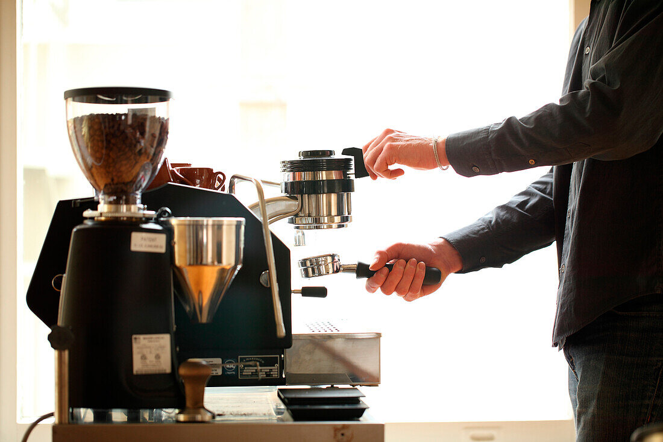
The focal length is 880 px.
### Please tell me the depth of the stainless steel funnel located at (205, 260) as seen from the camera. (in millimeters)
1237 millimeters

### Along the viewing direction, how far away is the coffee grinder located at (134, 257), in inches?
48.6 inches

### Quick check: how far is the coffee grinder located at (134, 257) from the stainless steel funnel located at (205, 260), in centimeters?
10.0 centimeters

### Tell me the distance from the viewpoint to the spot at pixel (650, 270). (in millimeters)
1584 millimeters

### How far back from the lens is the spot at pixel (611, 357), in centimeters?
159.7 centimeters

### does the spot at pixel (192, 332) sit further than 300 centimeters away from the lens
no

